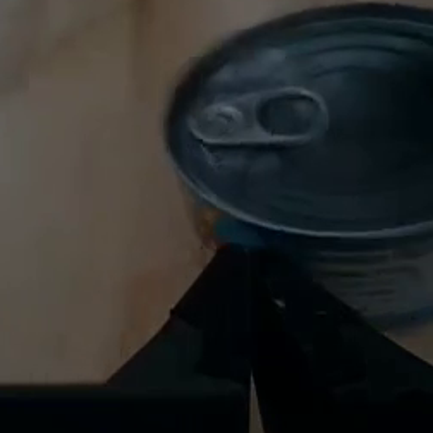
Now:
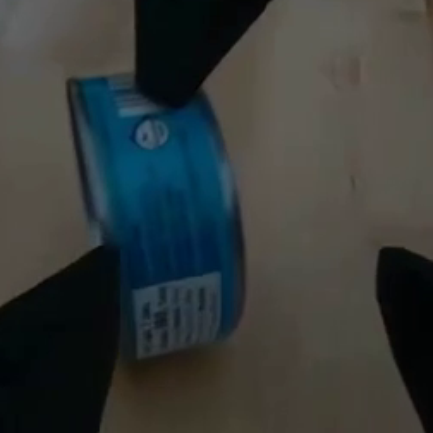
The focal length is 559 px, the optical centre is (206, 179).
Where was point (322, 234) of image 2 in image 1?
hidden
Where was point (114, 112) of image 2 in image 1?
moved
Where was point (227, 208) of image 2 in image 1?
moved
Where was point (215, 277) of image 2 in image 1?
moved
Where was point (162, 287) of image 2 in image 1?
moved
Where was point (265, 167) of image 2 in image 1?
hidden
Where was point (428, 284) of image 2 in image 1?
on the gripper
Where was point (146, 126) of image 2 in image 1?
moved
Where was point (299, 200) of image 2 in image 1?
hidden
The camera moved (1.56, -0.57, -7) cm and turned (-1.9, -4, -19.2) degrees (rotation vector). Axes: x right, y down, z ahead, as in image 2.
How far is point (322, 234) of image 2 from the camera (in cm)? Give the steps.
Same point in image 1: hidden, so can't triangulate
Depth ≈ 21.9 cm
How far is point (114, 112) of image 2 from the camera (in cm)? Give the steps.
Same point in image 1: it moved, so can't triangulate
Depth ≈ 13.5 cm
